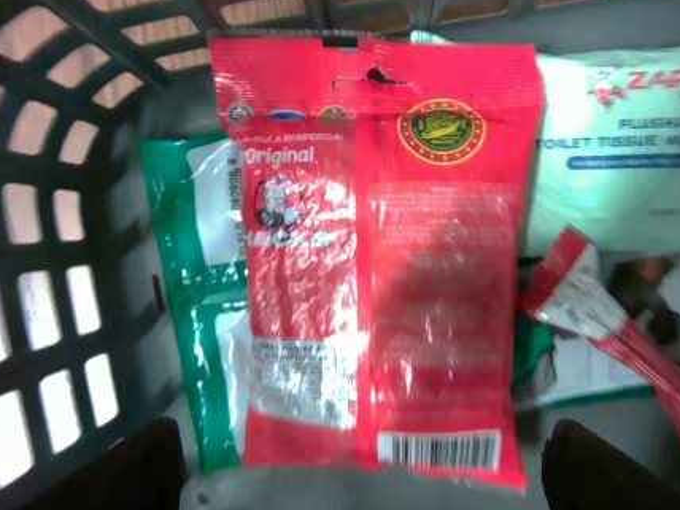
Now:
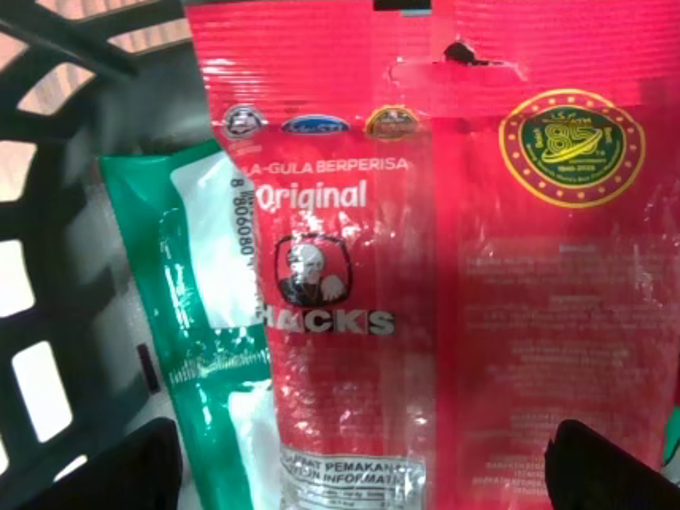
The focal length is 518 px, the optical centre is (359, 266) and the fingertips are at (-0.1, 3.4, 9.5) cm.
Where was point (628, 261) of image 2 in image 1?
[475, 198]
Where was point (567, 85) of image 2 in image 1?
[442, 96]
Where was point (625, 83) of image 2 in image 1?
[477, 96]
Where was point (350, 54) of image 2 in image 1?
[307, 73]
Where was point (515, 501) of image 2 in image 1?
[410, 369]
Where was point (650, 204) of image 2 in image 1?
[489, 164]
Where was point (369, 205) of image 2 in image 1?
[315, 161]
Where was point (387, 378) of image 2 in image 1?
[325, 279]
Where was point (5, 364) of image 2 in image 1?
[64, 272]
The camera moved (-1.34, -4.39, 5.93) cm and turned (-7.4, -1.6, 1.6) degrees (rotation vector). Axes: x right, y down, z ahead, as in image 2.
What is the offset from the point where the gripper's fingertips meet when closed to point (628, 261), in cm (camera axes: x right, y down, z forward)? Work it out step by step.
Same point in image 1: (475, 198)
Lens distortion: small
Without the rotation = (475, 198) rotated by (7.4, 1.6, -1.6) degrees = (491, 124)
Shift in x = 491 - 628 = -137 px
Pixels from centre = 491 - 359 = 132 px
Depth = (focal length × move right - pixels from centre × move ahead) / shift = (518 × (-1.34) - 132 × 5.93) / (-137) = (-694.12 - 782.76) / (-137) = -1476.88 / (-137) = 10.8 cm
Right of the camera = (x - centre x) × depth / focal length = (628 - 359) × 10.8 / 518 = 5.6 cm
Down from the camera = (y - centre y) × depth / focal length = (261 - 266) × 10.8 / 518 = -0.1 cm
Offset = (right, down, depth) - fingertips = (5.6, -0.1, 10.8) - (-0.1, 3.4, 9.5) = (5.7, -3.5, 1.3) cm
Would closing now pinch that exact spot? no
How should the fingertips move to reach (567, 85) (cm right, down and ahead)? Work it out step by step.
Same point in image 1: (442, 96)
Lens distortion: small
Without the rotation = (442, 96) rotated by (7.4, 1.6, -1.6) degrees = (456, 14)
Shift in x = 456 - 567 = -111 px
Pixels from centre = 456 - 359 = 97 px
Depth = (focal length × move right - pixels from centre × move ahead) / shift = (518 × (-1.34) - 97 × 5.93) / (-111) = (-694.12 - 575.21) / (-111) = -1269.33 / (-111) = 11.4 cm
Right of the camera = (x - centre x) × depth / focal length = (567 - 359) × 11.4 / 518 = 4.6 cm
Down from the camera = (y - centre y) × depth / focal length = (85 - 266) × 11.4 / 518 = -4.0 cm
Offset = (right, down, depth) - fingertips = (4.6, -4.0, 11.4) - (-0.1, 3.4, 9.5) = (4.7, -7.4, 1.9) cm
Would closing now pinch that exact spot? no
